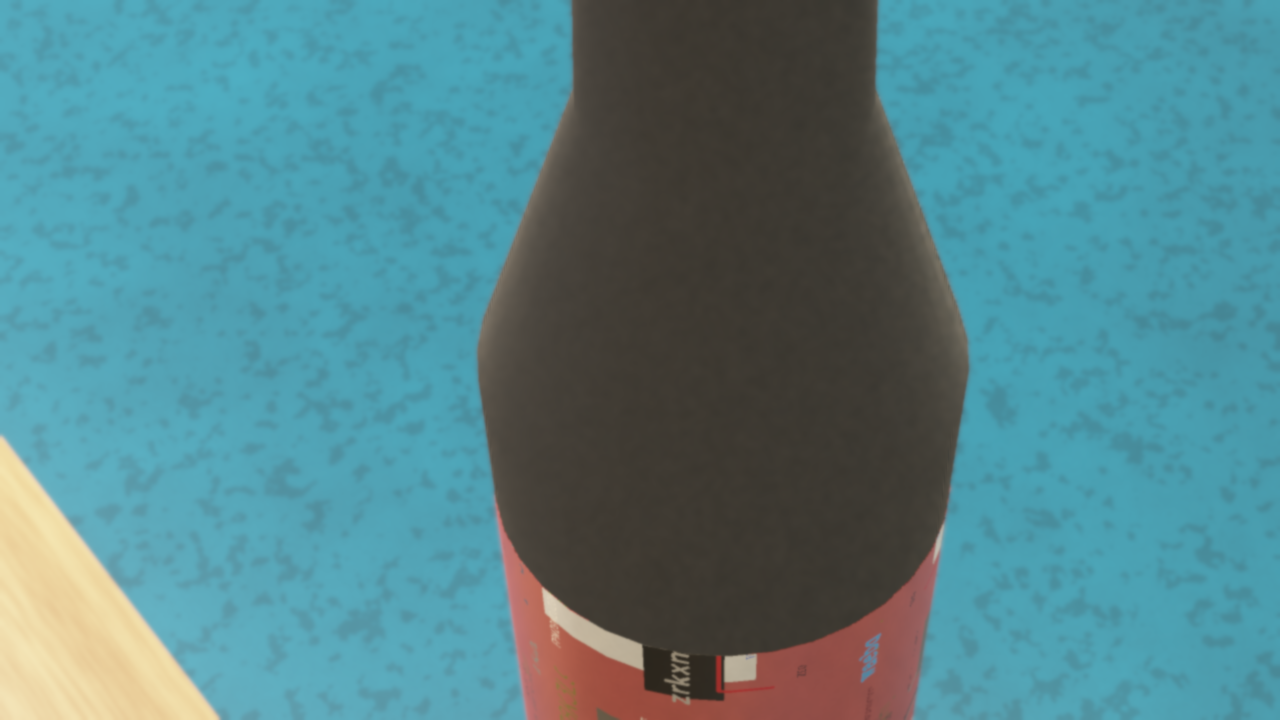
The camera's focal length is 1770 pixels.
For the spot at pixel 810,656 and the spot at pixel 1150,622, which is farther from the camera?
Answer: spot at pixel 1150,622
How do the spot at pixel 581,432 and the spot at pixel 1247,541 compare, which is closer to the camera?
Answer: spot at pixel 581,432
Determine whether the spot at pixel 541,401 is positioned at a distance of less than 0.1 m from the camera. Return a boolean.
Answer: False
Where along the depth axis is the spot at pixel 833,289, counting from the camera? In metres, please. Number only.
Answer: 0.185
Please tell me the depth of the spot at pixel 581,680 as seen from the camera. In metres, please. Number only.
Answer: 0.229
